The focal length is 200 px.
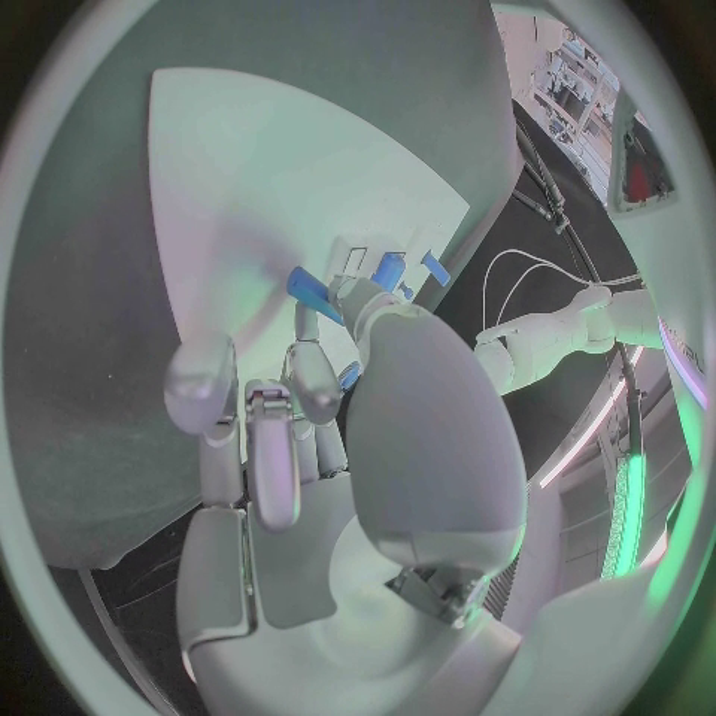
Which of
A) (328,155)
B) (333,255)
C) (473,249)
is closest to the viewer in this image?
(328,155)

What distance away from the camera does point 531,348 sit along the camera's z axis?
0.29 metres

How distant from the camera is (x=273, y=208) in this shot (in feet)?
0.29

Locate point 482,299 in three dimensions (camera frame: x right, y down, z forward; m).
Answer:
(0.495, -0.174, 0.649)

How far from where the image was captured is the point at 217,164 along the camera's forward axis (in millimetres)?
54

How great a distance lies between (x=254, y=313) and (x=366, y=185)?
0.10 metres

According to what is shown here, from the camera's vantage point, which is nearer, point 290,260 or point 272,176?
point 272,176

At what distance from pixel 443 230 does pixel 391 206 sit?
16.0 cm

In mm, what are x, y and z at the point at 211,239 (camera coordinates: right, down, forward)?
(-64, -43, 73)

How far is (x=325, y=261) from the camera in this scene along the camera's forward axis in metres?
0.14

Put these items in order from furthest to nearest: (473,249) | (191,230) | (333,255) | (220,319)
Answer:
(473,249) → (333,255) → (220,319) → (191,230)

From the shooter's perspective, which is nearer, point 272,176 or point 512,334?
point 272,176

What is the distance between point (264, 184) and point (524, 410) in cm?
123.0

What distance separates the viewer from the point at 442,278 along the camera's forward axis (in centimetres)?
24.6

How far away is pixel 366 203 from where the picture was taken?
0.425ft

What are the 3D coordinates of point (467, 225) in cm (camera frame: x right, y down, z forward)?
(23.6, -21.1, 33.3)

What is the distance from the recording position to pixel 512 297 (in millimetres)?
567

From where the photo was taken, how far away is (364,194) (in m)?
0.12

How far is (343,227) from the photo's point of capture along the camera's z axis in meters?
0.13

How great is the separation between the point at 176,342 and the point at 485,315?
2.796 feet

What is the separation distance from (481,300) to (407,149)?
2.297 feet

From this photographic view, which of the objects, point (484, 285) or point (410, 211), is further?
point (484, 285)

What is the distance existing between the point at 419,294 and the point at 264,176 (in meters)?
0.40
